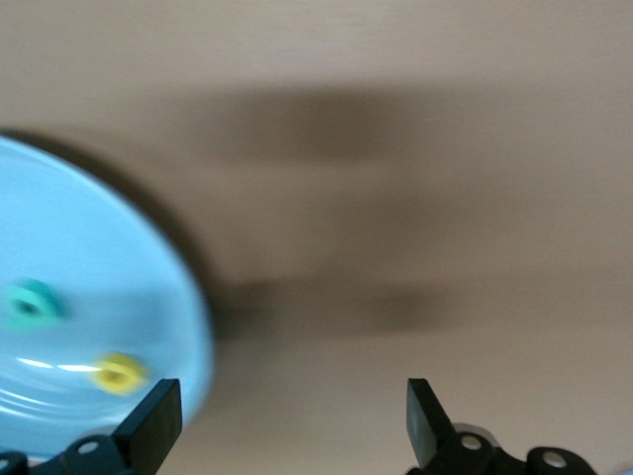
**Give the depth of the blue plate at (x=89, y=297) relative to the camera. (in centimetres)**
Somewhere near 20.3cm.

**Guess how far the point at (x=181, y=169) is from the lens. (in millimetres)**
Somewhere near 179mm.

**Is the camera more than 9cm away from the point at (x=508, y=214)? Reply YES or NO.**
YES.

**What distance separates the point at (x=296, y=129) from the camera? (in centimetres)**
The depth is 17.1cm.

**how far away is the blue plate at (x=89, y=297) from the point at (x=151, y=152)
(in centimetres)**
The distance is about 8.8cm.

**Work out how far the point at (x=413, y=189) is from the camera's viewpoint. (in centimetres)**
Looks like 18.3cm.

